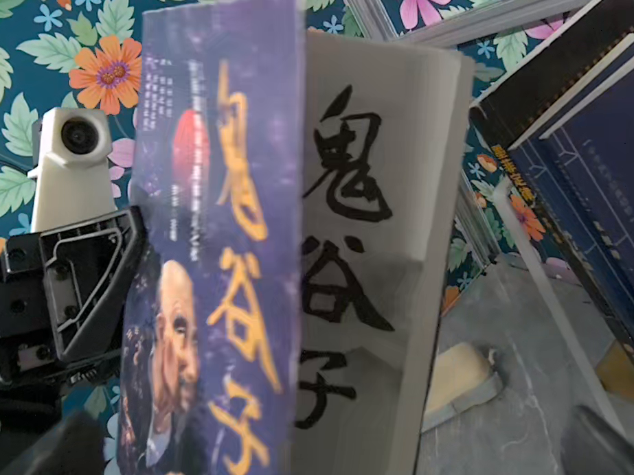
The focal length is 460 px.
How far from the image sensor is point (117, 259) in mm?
222

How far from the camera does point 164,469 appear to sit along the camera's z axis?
20.4cm

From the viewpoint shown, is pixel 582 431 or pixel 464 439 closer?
pixel 582 431

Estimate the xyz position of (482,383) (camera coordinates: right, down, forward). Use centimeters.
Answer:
(20.8, 16.5, 60.7)

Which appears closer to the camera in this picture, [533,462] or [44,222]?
[533,462]

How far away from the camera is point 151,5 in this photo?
23.76 inches

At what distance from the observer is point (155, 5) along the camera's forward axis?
23.85 inches

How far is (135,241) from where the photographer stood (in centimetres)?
21.3

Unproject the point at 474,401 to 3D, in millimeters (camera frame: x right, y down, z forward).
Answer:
(200, 188, 614)

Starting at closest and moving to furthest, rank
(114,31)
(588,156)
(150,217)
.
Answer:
(150,217) < (588,156) < (114,31)

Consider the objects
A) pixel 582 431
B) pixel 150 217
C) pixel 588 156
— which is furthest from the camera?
pixel 588 156

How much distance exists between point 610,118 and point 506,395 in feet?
1.499

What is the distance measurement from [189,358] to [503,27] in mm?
508

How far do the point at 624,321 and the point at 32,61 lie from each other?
65.8cm

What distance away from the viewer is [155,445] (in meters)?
0.212

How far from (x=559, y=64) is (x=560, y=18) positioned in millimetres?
271

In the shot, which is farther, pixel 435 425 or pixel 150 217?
pixel 435 425

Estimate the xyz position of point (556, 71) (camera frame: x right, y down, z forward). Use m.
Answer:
(0.147, -0.096, 0.271)

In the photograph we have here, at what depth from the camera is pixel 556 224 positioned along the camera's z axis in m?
0.267

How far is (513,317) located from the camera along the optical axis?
0.718 m

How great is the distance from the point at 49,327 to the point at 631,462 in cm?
25.9

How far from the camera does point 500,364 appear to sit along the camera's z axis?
0.662m

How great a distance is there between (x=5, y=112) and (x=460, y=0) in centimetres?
58.9
